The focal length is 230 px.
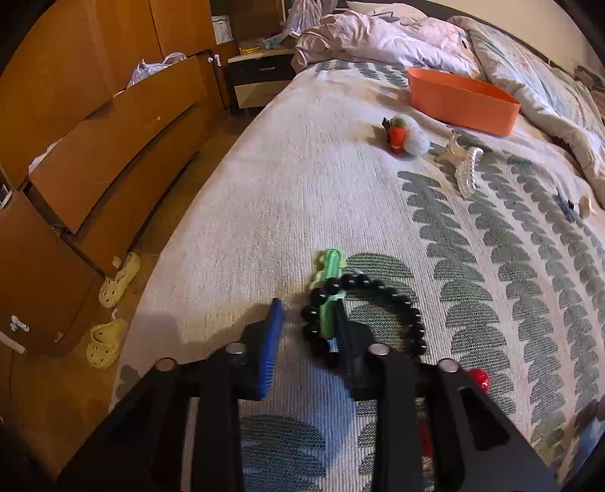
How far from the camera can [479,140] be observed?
220mm

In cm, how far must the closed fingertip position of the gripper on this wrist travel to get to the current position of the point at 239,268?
4.9

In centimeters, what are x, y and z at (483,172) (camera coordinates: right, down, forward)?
(21.5, -9.0, 20.9)

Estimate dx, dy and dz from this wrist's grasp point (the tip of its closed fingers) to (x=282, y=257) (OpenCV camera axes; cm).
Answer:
(-1.3, -2.8, 1.5)

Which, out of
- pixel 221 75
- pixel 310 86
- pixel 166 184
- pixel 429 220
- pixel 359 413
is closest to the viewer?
pixel 359 413

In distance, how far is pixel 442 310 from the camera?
12.0 cm

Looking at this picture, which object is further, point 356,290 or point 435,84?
point 435,84

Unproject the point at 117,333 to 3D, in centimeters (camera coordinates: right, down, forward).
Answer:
(-58.3, 27.0, 51.8)

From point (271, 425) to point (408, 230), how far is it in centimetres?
15.0

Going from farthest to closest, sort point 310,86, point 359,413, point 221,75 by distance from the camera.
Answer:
1. point 221,75
2. point 310,86
3. point 359,413

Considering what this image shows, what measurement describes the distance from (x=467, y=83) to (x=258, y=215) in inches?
18.39

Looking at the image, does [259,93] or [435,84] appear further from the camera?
[259,93]

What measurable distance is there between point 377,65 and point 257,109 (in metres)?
0.984

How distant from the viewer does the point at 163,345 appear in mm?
127

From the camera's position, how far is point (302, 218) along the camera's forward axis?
0.533 feet

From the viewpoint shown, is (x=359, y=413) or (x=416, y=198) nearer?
(x=359, y=413)

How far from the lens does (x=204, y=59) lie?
2.946 ft

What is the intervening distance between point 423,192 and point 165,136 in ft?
2.871

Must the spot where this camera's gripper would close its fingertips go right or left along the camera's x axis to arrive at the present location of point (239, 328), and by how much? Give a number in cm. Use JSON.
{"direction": "left", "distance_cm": 3.6}

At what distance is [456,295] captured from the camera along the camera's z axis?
124 millimetres

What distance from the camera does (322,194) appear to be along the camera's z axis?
0.176 metres

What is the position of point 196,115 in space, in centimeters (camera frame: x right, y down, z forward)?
(-47.3, -57.6, 83.3)

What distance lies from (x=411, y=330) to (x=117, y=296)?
876 millimetres

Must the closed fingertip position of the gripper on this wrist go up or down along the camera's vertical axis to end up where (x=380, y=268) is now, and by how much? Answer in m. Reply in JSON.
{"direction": "up", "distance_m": 0.021}

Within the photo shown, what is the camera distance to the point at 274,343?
0.293 feet

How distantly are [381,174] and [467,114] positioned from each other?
0.226 meters

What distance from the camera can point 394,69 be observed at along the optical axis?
49.8 cm
